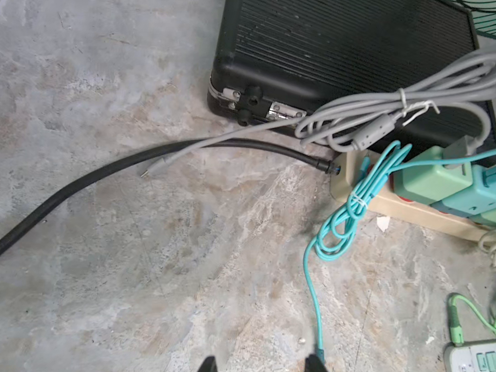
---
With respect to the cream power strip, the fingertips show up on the left side of the frame.
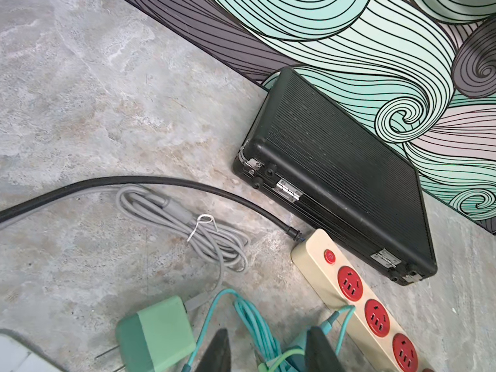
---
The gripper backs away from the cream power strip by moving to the left.
